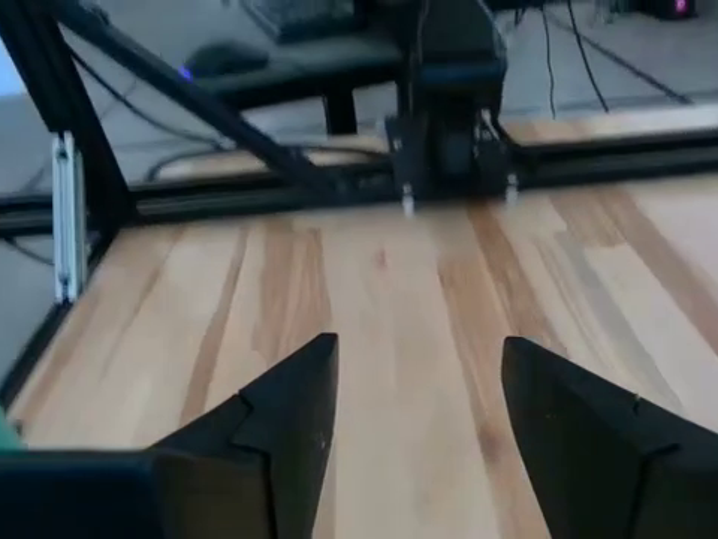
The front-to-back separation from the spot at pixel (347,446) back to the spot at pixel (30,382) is 0.067 metres.
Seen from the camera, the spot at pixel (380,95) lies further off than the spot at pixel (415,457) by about 0.497 metres.
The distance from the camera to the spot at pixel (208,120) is 0.455 metres.
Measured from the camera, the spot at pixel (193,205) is 0.520 metres away.
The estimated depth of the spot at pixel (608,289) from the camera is 0.383 metres.
